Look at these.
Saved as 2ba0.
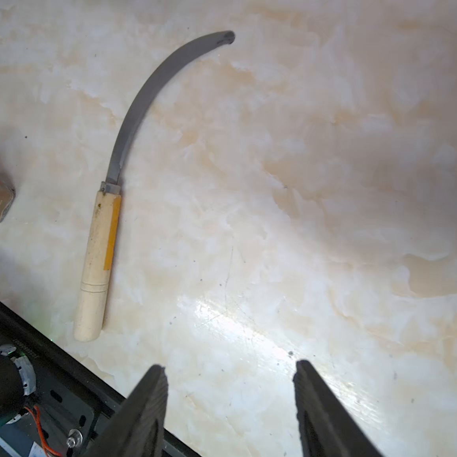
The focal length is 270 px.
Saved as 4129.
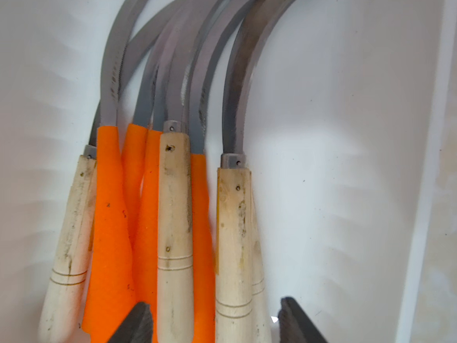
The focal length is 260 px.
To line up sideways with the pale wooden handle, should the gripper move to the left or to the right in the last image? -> left
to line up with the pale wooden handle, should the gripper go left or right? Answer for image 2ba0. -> left
